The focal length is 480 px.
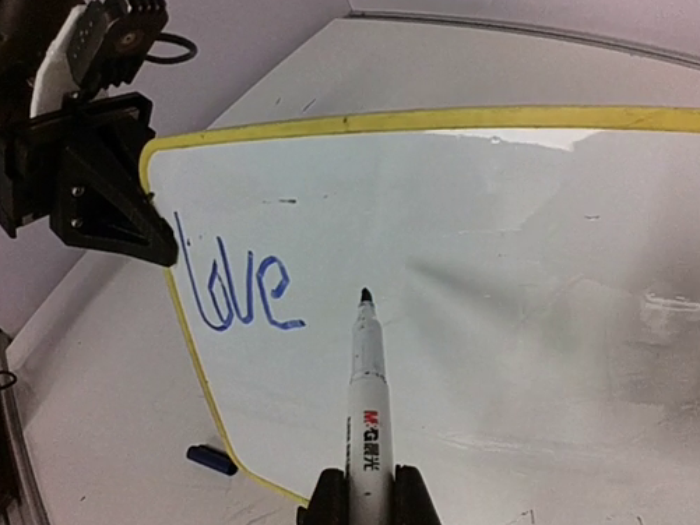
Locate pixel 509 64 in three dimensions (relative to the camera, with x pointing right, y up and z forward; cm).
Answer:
(16.7, 20.8, 45.9)

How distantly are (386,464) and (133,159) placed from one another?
0.202 metres

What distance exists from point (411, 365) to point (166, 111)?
0.591 metres

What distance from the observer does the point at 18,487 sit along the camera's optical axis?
1.240ft

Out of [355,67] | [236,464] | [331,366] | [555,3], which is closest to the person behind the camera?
[331,366]

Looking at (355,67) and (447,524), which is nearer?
(447,524)

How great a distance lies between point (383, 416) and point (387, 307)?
67 millimetres

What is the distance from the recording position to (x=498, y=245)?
13.8cm

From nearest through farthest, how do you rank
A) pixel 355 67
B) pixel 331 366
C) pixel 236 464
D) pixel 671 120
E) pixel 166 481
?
pixel 671 120 → pixel 331 366 → pixel 236 464 → pixel 166 481 → pixel 355 67

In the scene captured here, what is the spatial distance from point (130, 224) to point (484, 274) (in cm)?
18.7

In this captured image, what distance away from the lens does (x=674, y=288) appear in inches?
4.42

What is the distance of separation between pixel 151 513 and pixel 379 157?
33.0cm

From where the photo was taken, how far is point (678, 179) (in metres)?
0.101

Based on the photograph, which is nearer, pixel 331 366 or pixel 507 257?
pixel 507 257

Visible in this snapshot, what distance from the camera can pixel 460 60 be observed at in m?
0.497

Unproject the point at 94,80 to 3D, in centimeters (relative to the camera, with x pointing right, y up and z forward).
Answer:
(-12.5, 8.7, 20.0)

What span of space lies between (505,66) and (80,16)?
0.414 m

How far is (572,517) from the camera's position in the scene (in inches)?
6.36

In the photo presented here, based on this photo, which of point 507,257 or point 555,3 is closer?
point 507,257

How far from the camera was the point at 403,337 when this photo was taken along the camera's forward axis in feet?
0.561

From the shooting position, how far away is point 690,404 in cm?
11.9

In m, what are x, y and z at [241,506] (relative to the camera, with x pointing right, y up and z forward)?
(-0.076, -0.168, 0.298)

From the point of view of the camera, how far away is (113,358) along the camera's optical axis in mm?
444
